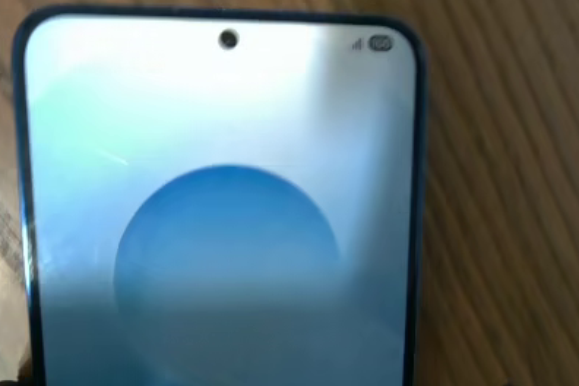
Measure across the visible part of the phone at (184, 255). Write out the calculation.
Physical size ≈ 7.6 cm
Edge pixels: (25, 255), (418, 255)
Apparent size = 418 - 25 = 393 px
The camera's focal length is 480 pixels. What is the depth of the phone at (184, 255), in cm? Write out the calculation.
Depth = focal length × physical size / apparent size = 480 × 7.6 / 393 = 9.3 cm
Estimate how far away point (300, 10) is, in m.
0.094
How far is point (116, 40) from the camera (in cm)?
8.3
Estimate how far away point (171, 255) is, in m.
0.089
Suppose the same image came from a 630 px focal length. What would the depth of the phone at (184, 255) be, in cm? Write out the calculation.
Depth = focal length × physical size / apparent size = 630 × 7.6 / 393 = 12.2 cm
